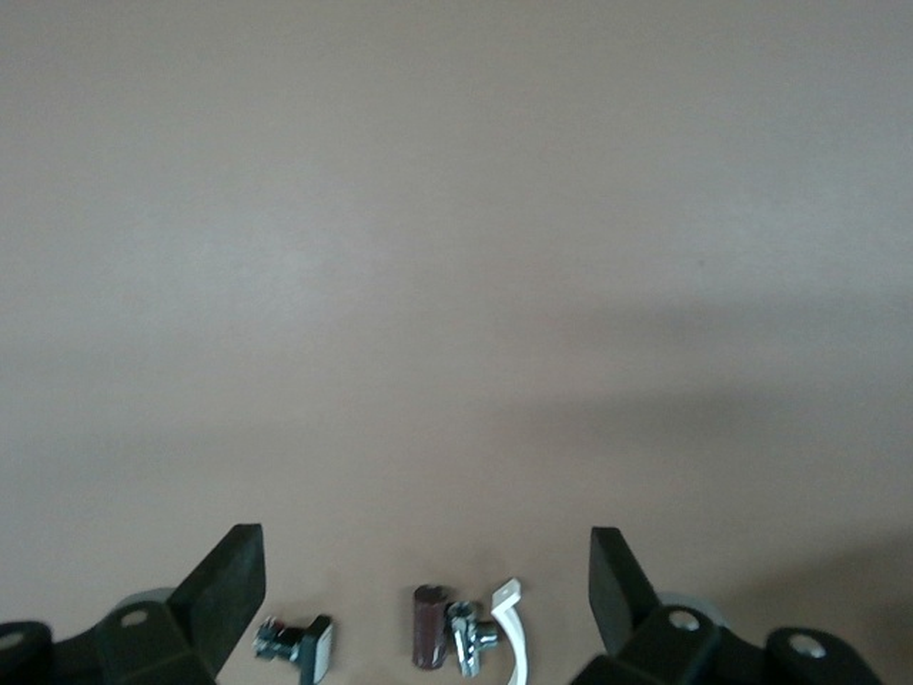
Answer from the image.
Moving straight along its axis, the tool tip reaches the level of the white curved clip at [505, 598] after 276 mm.
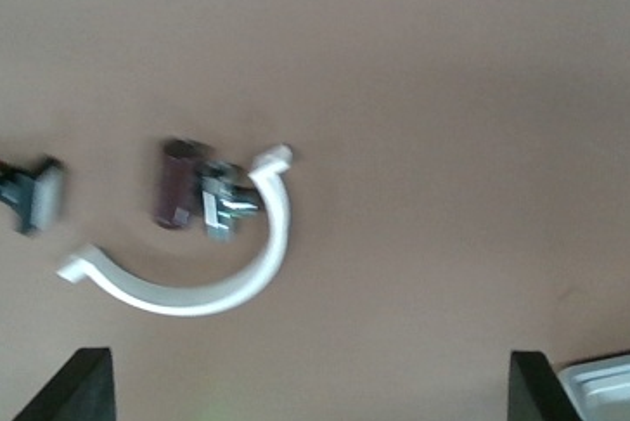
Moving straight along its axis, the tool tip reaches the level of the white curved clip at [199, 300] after 358 mm.
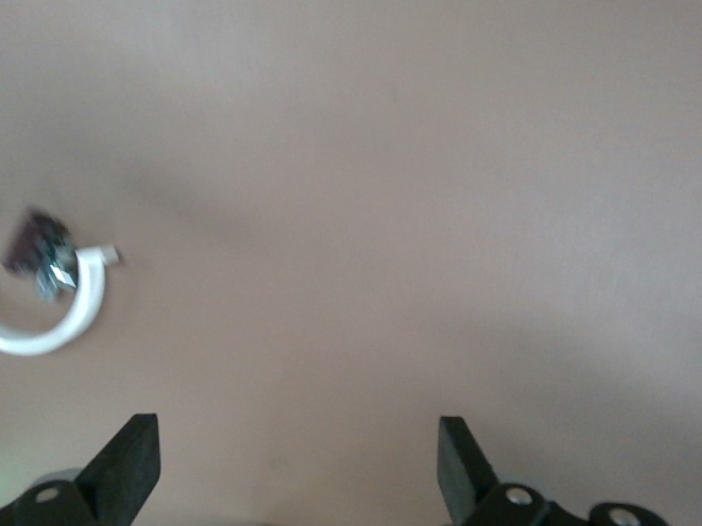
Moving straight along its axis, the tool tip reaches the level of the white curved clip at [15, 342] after 308 mm.
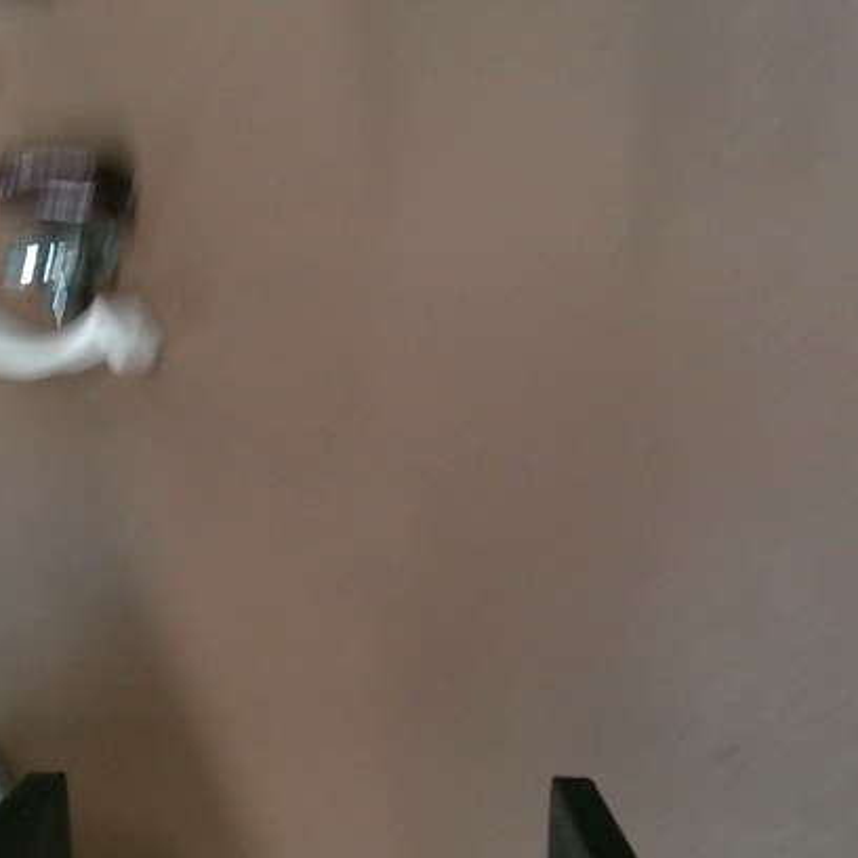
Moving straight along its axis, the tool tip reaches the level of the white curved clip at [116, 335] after 218 mm.
